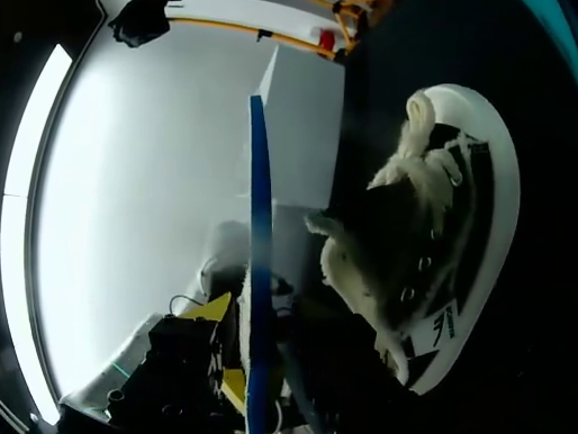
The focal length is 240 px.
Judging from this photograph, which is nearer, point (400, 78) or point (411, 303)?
point (411, 303)

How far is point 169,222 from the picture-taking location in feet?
4.638

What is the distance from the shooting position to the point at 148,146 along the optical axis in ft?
4.486

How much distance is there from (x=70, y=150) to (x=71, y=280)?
3.274 feet

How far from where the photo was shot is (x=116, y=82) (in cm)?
127.0

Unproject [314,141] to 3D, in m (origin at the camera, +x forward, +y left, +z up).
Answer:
(0.390, -0.045, 0.129)

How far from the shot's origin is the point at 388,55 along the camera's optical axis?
0.873ft

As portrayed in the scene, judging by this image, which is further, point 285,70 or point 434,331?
point 285,70

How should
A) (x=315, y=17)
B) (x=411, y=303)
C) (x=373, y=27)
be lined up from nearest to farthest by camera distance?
(x=411, y=303)
(x=373, y=27)
(x=315, y=17)

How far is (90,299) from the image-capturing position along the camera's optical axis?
3.957ft

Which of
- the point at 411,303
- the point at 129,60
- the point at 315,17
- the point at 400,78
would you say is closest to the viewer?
the point at 411,303

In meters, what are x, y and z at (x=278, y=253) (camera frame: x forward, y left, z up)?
(0.658, 0.029, -0.101)

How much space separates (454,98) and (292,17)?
87.34 inches

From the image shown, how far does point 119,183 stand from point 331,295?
5.166 feet

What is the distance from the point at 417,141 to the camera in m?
0.126

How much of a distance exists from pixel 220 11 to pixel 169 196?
172.6 centimetres

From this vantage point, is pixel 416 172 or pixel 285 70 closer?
pixel 416 172

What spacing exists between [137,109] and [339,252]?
1.798 m

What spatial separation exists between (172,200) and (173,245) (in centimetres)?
29.7

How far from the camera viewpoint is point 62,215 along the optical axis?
1.150 m

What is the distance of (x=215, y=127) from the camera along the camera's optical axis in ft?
4.962

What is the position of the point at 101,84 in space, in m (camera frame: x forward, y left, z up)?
(1.230, 1.460, 1.064)

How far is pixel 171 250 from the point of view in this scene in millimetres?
1415
